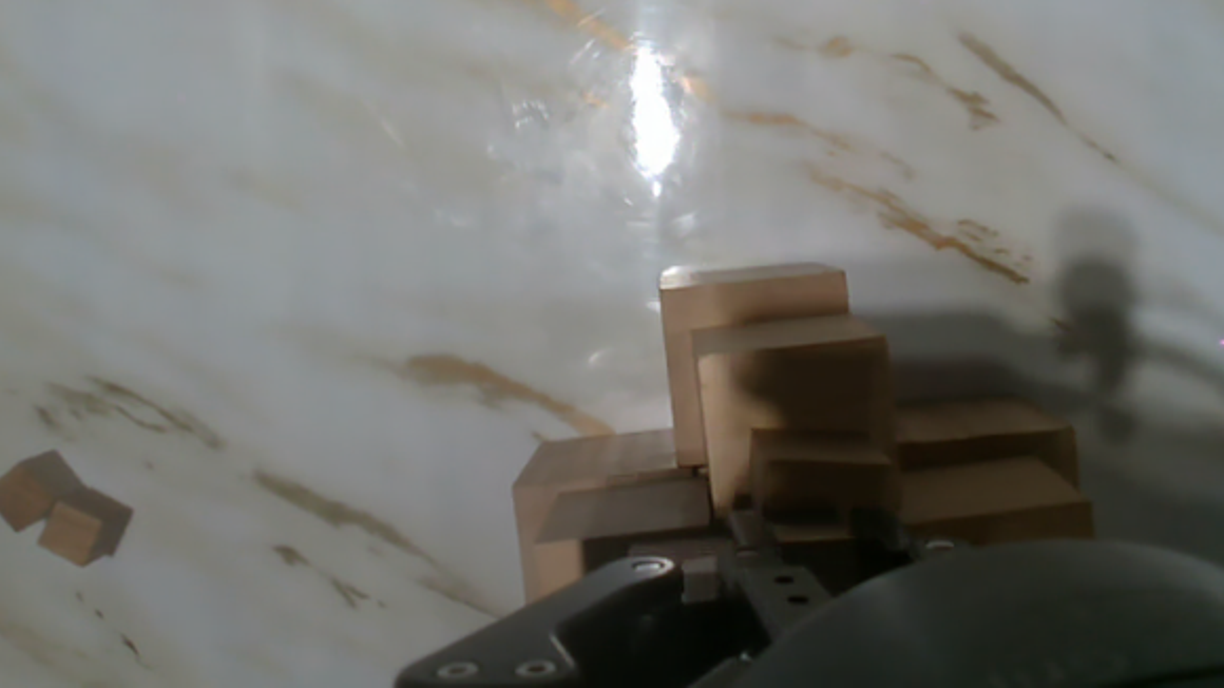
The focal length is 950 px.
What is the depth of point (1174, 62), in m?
0.341
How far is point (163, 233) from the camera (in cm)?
36.2
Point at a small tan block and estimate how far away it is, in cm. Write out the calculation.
Position in the image: (39, 480)
Opposite edges: (15, 465), (50, 510)
Apparent size = sqrt((50 - 15)^2 + (510 - 465)^2) = 57 px
Real size: about 2.1 cm
Depth = focal length * real size / apparent size = 950 * 2.1 / 57 = 35.0 cm
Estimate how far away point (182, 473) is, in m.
0.371
